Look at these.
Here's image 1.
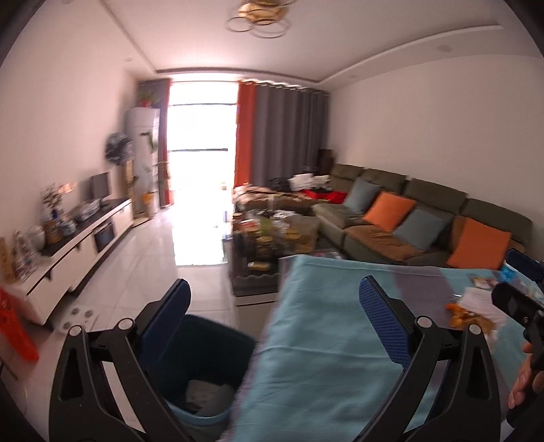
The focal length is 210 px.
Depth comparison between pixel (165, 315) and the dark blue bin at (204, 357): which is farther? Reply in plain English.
The more distant is the dark blue bin at (204, 357).
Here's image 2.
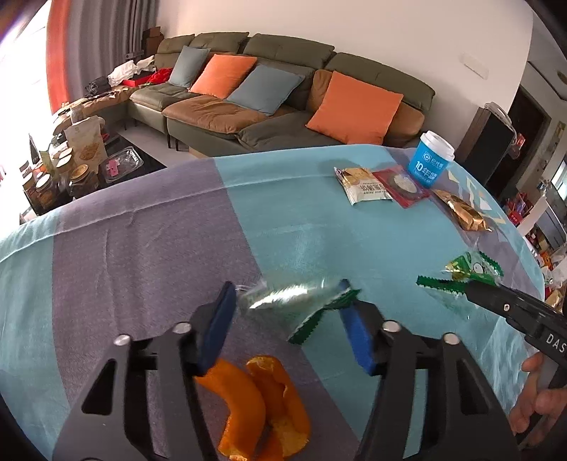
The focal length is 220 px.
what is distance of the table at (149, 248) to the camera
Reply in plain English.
The depth is 0.12 meters.
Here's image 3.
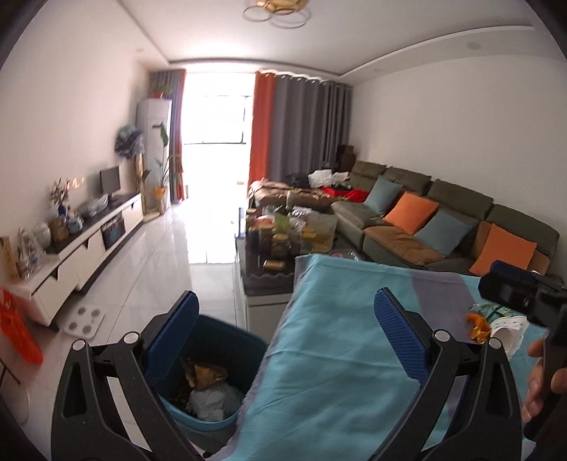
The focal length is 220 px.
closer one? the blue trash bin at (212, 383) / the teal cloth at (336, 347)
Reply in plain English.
Going with the teal cloth.
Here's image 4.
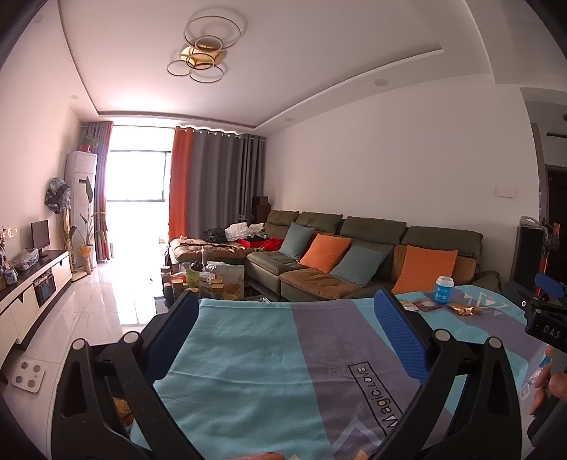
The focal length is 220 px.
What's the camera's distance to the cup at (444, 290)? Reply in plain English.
Roughly 0.50 meters.
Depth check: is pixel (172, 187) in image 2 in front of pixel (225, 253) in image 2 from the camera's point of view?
nope
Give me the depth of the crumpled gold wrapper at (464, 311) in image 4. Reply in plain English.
The crumpled gold wrapper at (464, 311) in image 4 sits about 0.41 meters away.
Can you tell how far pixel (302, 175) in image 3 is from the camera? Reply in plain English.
3.14 meters from the camera.
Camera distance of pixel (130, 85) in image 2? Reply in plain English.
Estimated at 1.41 meters.
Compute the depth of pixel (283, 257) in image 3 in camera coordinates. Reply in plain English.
Pixel (283, 257) in image 3 sits about 1.14 meters away.
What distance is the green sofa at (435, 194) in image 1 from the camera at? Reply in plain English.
It's roughly 1.51 meters from the lens.
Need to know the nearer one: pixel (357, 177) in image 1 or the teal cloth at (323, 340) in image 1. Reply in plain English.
the teal cloth at (323, 340) in image 1
